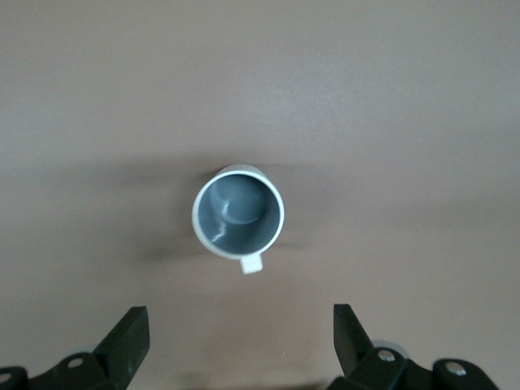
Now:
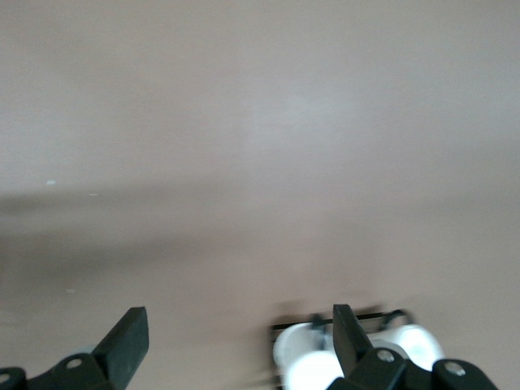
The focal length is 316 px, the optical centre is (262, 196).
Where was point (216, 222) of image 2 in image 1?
[88, 268]
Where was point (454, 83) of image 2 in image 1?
[433, 78]
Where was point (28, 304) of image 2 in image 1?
out of view
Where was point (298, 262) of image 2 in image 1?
[204, 324]
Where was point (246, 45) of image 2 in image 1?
[113, 22]
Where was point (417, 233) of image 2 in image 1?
[373, 290]
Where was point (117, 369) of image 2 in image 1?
on the gripper
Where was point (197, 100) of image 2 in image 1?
[49, 102]
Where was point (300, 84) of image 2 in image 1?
[196, 78]
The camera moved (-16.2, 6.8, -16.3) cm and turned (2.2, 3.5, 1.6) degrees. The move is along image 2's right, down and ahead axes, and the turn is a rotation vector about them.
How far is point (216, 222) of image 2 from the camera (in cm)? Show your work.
Same point in image 1: (88, 268)
Lens distortion: small
Without the rotation = (88, 268) rotated by (-2.2, -3.5, -1.6) degrees = (62, 289)
Shift in x = 62 − 216 = -154 px
Pixels from centre = 62 − 262 = -200 px
Depth = (focal length × move right − pixels from centre × move ahead) / shift = (316 × (-16.2) − (-200) × (-16.3)) / (-154) = (-5119.2 − 3260) / (-154) = -8379.2 / (-154) = 54.4 cm
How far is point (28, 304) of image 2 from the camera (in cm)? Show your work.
Same point in image 1: out of view, so can't triangulate
Depth by eye ≈ 52.7 cm
